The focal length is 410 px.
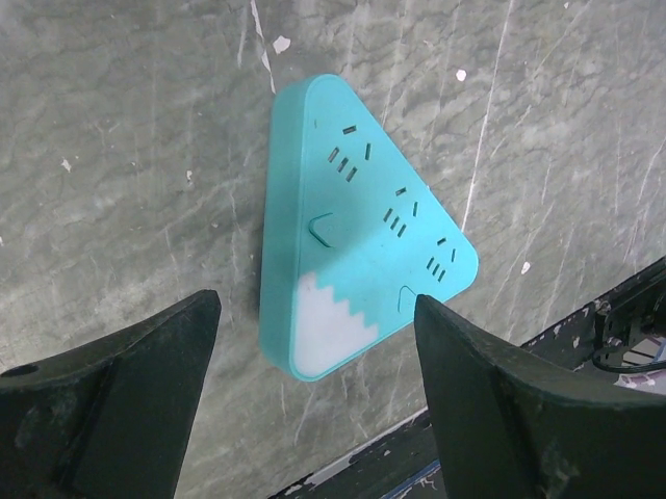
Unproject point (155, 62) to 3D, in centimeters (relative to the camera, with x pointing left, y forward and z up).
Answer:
(7.2, 16.5, 7.7)

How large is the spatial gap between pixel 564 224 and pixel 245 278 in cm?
26.2

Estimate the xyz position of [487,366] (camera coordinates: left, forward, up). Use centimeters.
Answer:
(-3.2, 8.5, -2.4)

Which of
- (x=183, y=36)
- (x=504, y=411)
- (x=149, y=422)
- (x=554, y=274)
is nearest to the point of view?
(x=504, y=411)

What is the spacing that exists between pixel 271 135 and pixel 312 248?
0.059 meters

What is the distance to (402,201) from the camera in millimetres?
202

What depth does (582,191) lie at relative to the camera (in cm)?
32.5

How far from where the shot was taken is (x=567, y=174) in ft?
1.018

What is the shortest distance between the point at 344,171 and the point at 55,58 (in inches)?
4.65

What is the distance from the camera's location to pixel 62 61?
5.94 inches

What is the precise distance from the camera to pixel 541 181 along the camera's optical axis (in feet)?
0.976

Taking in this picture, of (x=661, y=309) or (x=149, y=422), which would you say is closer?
(x=149, y=422)

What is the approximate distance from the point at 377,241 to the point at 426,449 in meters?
0.211

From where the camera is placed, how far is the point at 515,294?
32.1 centimetres

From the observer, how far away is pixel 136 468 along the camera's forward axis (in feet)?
0.309

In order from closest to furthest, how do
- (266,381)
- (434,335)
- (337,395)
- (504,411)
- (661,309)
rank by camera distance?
1. (504,411)
2. (434,335)
3. (266,381)
4. (337,395)
5. (661,309)

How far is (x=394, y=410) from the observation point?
0.292m

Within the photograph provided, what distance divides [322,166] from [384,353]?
0.488 feet

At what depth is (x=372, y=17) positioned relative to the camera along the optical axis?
0.664 ft

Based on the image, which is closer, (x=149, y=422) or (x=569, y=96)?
(x=149, y=422)

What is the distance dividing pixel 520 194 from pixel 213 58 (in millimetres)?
224

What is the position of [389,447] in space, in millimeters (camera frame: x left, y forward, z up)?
(-43, 300, -145)

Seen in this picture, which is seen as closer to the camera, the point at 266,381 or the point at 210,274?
the point at 210,274
